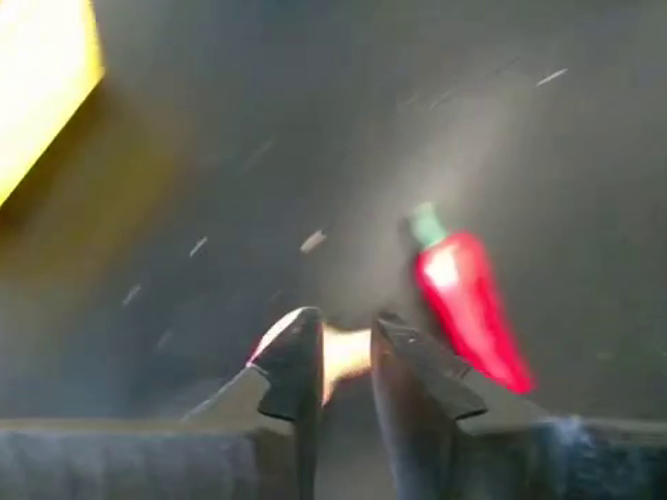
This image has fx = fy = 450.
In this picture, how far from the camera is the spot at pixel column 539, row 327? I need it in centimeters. 15
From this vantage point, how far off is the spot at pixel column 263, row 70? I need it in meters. 0.15
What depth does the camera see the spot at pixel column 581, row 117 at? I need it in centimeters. 16
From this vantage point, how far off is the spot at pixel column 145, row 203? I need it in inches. 6
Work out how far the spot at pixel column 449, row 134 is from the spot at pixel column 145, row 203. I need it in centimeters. 10
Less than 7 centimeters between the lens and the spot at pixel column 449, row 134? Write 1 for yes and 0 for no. 0
